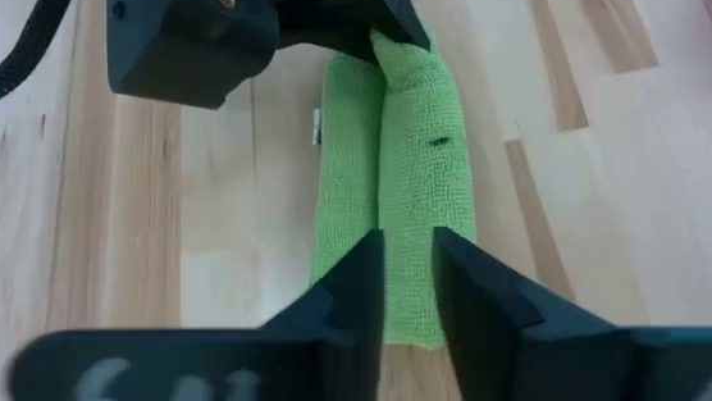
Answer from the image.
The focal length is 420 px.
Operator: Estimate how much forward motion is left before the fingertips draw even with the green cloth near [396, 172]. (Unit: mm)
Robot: 83
